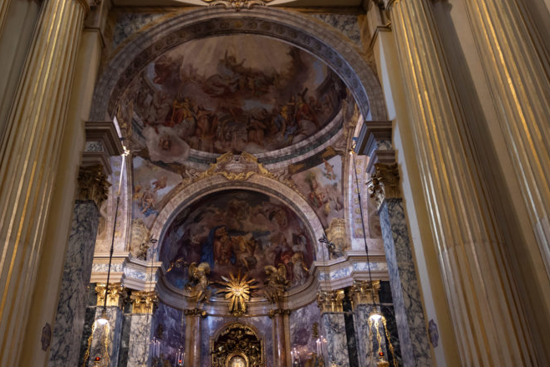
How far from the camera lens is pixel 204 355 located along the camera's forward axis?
18.0 m

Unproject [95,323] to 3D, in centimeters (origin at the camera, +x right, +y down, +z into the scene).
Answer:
(-465, 363, 1228)

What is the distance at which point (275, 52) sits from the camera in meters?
14.4

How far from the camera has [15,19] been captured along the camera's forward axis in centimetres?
675

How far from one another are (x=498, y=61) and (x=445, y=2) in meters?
2.22

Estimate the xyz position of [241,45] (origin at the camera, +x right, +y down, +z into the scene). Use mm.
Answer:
(-1029, -4172, 14305)

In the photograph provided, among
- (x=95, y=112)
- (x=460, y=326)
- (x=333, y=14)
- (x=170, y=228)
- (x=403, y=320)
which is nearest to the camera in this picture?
(x=460, y=326)

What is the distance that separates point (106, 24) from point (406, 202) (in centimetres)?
609

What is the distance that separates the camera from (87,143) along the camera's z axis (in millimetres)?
7150

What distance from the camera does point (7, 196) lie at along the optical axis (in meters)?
5.29

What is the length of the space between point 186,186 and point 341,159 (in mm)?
5469

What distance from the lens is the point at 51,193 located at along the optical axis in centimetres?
584

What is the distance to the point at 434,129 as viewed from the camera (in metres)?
6.17

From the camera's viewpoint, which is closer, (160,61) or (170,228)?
(160,61)

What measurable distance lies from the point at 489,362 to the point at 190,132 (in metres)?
13.2

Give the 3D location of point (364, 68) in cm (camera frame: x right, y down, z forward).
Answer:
(155, -201, 846)

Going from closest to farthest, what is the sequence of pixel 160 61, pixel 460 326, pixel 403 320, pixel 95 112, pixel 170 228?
pixel 460 326 < pixel 403 320 < pixel 95 112 < pixel 160 61 < pixel 170 228

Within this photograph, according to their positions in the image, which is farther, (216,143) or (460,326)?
(216,143)

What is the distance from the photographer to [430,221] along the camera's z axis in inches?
239

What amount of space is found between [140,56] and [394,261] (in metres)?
5.61

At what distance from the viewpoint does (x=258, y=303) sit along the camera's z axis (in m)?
18.9

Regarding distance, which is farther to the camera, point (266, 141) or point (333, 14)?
point (266, 141)

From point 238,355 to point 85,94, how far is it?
44.6 ft
